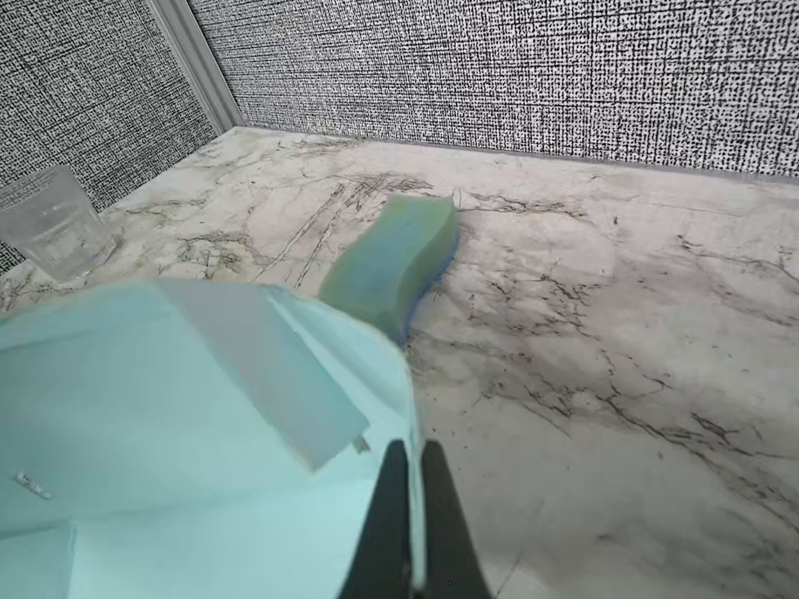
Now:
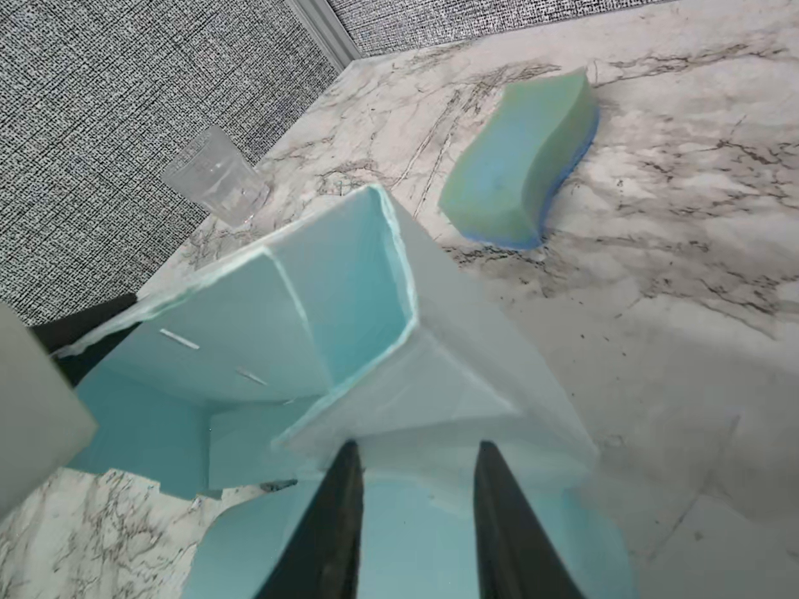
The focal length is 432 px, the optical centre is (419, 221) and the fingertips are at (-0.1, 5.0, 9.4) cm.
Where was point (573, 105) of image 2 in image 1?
[442, 226]
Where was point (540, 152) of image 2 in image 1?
[413, 262]
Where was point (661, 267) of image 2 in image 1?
[497, 372]
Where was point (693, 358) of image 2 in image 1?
[515, 451]
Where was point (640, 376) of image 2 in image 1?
[477, 466]
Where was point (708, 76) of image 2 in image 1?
[537, 222]
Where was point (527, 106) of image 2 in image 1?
[405, 219]
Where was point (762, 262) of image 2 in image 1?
[565, 375]
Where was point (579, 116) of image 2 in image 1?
[445, 236]
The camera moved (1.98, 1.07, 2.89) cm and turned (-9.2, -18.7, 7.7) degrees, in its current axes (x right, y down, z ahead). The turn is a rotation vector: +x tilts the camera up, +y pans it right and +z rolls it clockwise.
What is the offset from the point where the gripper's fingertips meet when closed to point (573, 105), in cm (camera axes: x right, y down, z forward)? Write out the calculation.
Match in image 1: (442, 226)
Lens distortion: small, but non-square pixels can throw off triangulation
Depth by eye ≈ 25.0 cm
Right of the camera ≈ 9.0 cm
Down from the camera ≈ -6.3 cm
From the fingertips = (right, down, depth) − fingertips = (9.0, -6.3, 25.0) − (-0.1, 5.0, 9.4) = (9.1, -11.3, 15.6) cm
Between the fingers? no
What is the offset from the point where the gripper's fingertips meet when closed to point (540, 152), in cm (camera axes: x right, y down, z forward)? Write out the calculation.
Match in image 1: (413, 262)
Lens distortion: small, but non-square pixels can throw off triangulation
Depth by eye ≈ 24.0 cm
Right of the camera ≈ 6.7 cm
Down from the camera ≈ -3.6 cm
From the fingertips = (right, down, depth) − fingertips = (6.7, -3.6, 24.0) − (-0.1, 5.0, 9.4) = (6.8, -8.6, 14.6) cm
Between the fingers? no
